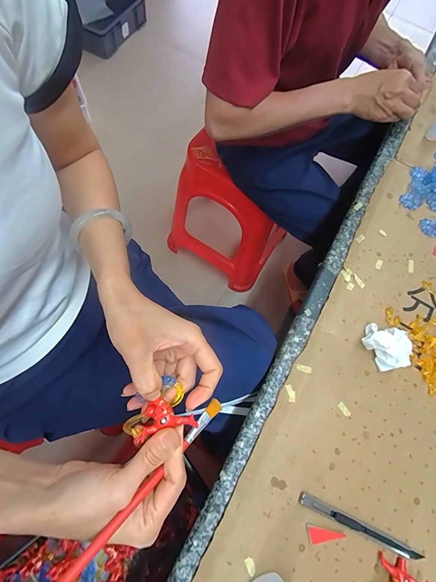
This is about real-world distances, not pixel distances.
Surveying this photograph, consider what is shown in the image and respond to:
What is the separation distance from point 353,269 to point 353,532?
1.033 feet

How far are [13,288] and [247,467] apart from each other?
300mm

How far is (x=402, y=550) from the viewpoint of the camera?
30.7 cm

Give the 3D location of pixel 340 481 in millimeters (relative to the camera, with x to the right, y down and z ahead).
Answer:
(138, 214, 323)

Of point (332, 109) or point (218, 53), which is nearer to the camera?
point (218, 53)

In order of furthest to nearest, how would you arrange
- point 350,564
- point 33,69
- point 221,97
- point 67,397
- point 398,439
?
point 221,97 → point 67,397 → point 398,439 → point 350,564 → point 33,69

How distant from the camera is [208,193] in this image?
85.8cm

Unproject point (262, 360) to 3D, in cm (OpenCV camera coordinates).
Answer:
(6.0, 9.5, 39.1)

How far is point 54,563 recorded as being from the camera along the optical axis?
460 millimetres

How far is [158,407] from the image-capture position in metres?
0.245

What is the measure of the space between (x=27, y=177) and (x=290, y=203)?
1.768ft

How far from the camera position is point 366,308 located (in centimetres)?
40.0

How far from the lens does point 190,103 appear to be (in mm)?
1777

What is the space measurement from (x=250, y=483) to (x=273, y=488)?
0.088 ft

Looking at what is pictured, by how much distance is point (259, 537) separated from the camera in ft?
0.977

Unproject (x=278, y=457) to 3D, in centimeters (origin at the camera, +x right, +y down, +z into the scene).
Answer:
(6.9, 18.8, 32.5)

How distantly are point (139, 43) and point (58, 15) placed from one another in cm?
218.1

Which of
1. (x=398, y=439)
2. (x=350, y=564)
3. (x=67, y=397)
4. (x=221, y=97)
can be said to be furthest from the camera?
(x=221, y=97)

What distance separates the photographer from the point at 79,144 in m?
0.328

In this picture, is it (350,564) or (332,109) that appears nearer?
(350,564)

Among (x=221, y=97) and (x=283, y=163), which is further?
(x=283, y=163)

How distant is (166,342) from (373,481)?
29.3cm

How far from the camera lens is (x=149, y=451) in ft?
0.736
